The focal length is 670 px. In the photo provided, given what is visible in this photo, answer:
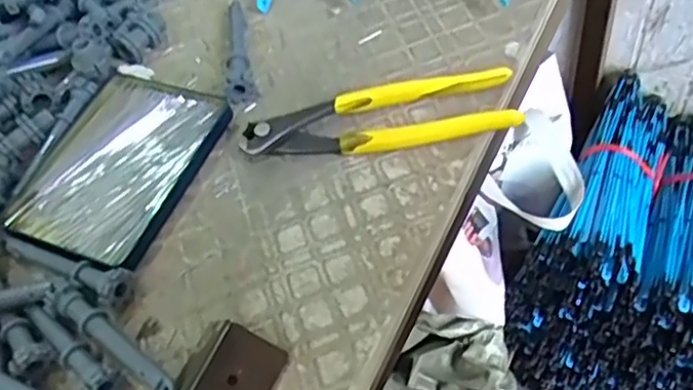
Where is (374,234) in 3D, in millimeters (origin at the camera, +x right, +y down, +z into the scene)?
(16, 22, 368)

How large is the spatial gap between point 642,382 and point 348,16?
66.3cm

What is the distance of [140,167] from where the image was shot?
0.420 meters

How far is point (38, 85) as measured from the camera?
1.477 ft

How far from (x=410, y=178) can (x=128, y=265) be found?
166 millimetres

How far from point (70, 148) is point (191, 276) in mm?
135

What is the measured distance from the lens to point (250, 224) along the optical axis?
0.387m

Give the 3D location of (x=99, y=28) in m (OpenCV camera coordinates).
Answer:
(-0.171, -0.115, 0.469)

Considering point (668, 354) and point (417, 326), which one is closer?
point (668, 354)

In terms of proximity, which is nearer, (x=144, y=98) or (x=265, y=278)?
(x=265, y=278)

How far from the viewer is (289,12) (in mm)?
484

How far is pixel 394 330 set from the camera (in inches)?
13.18

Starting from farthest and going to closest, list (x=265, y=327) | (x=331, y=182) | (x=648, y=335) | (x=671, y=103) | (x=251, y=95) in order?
(x=671, y=103), (x=648, y=335), (x=251, y=95), (x=331, y=182), (x=265, y=327)

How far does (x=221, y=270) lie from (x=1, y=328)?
118mm

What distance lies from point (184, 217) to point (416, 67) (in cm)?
17.4

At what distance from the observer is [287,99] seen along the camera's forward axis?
1.430 feet

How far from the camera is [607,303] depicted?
76.1 centimetres

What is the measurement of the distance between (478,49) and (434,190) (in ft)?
0.368

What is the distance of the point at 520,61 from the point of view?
426mm

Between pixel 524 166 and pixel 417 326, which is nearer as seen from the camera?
pixel 524 166

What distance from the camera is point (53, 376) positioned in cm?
35.1

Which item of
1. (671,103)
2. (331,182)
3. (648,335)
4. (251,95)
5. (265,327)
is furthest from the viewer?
(671,103)

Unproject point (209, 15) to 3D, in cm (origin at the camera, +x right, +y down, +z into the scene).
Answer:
(-10.1, -13.2, 49.6)
